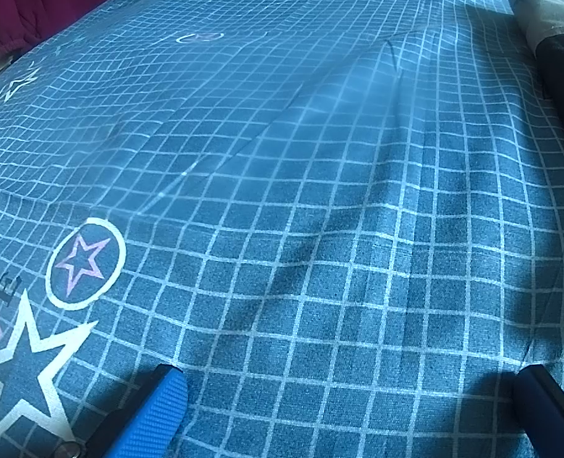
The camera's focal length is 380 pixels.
Between the point at (382, 255) and the point at (214, 147), the lens is nearest to the point at (382, 255).
Between the point at (61, 184) and the point at (420, 366), the lens is nearest to the point at (420, 366).
Between the point at (386, 256) and the point at (71, 39), the lens is nearest to the point at (386, 256).
